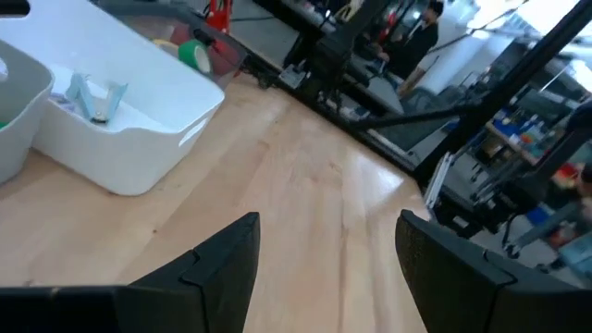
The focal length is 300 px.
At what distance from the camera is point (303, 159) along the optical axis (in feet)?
1.670

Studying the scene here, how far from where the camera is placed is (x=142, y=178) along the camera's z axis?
0.254 metres

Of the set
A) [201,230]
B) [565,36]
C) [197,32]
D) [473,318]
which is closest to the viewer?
[473,318]

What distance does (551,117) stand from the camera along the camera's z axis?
4331 mm

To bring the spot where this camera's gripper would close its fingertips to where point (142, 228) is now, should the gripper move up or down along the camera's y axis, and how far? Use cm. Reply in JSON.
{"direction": "down", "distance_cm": 2.9}

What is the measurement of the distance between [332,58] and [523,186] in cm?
57.7

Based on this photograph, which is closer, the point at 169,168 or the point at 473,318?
the point at 473,318

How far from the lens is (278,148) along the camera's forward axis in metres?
0.488

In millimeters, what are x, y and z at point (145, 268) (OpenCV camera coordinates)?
(-115, 74, 224)

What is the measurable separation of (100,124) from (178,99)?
0.268ft

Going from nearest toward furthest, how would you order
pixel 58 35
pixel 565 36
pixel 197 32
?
pixel 58 35
pixel 197 32
pixel 565 36

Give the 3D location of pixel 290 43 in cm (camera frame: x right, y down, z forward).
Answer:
(-2.5, -42.5, 100.3)

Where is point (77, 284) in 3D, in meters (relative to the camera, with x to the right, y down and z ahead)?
(-0.143, 0.074, 0.191)

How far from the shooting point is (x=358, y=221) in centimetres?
45.4

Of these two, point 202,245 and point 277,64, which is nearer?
point 202,245

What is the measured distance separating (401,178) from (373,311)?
45.3 centimetres

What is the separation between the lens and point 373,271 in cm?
38.1

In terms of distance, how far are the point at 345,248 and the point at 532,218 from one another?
4.187m

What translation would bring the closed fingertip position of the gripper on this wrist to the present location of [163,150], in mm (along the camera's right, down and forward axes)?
(-118, -35, 129)

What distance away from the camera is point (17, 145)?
0.195 meters

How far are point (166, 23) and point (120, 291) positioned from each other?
1.781ft

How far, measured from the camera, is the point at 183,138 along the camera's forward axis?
10.78 inches

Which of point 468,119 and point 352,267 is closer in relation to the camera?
point 352,267

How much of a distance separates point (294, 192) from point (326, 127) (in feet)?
1.047

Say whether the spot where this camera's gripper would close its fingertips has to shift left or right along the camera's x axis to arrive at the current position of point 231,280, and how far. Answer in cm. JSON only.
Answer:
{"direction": "left", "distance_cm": 2.7}

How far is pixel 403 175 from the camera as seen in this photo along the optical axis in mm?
754

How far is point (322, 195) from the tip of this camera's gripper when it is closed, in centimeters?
34.6
